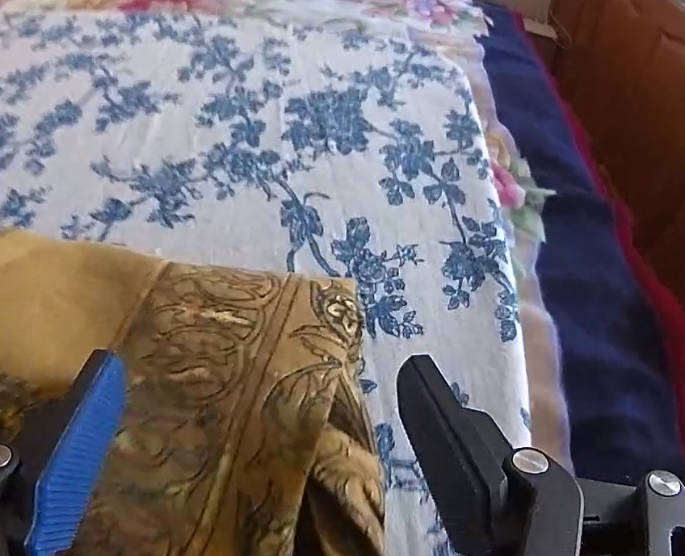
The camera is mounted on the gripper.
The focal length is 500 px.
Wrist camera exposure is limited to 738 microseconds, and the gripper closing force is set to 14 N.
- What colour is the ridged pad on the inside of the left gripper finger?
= Blue
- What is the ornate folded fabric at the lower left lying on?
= It is lying on a white cloth with a blue floral print.
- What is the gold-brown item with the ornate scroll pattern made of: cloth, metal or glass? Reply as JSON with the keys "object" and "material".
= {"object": "patterned piece of fabric", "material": "cloth"}
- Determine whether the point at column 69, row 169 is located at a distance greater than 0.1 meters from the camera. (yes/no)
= yes
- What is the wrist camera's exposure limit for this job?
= The wrist camera's exposure limit is 738 microseconds.
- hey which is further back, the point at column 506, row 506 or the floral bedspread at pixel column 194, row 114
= floral bedspread at pixel column 194, row 114
